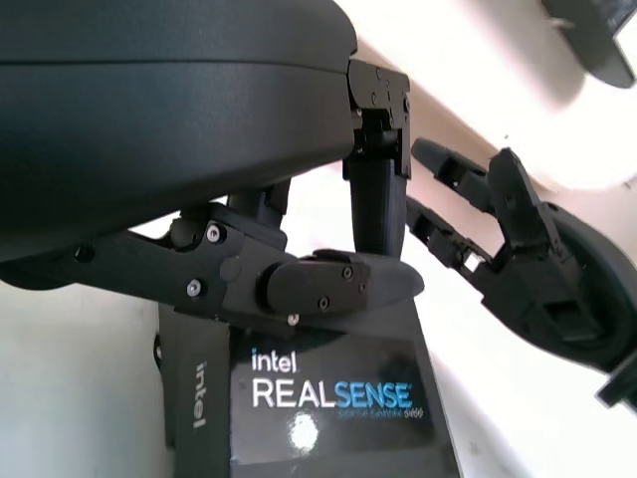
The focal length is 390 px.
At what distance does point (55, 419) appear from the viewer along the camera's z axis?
12.0 centimetres

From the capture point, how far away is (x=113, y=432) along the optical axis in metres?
0.13

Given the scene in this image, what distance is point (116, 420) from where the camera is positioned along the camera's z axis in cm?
12.9

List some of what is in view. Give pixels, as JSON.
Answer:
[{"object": "lid", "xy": [338, 399]}]
